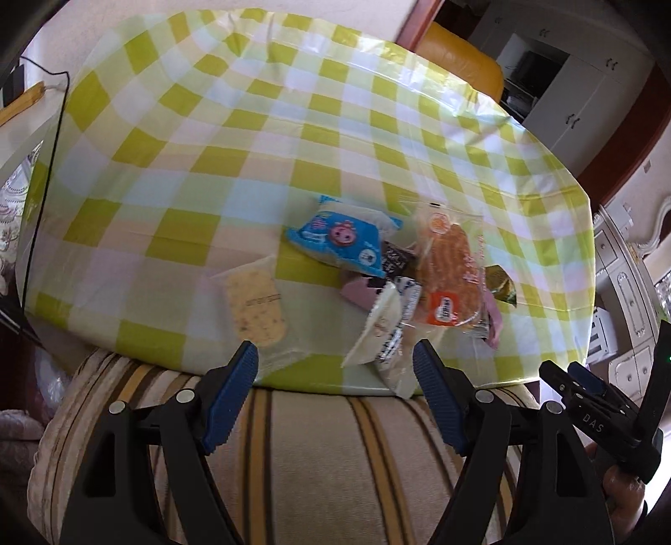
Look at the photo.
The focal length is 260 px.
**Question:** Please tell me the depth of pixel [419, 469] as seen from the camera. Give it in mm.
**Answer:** 114mm.

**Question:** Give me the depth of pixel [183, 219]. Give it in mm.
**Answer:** 197mm.

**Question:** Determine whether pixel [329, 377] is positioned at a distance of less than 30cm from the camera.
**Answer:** Yes.

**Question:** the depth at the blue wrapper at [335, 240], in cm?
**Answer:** 18.8cm.

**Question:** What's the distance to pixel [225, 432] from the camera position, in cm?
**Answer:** 6.8cm.

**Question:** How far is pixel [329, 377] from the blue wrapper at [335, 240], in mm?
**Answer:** 99mm.

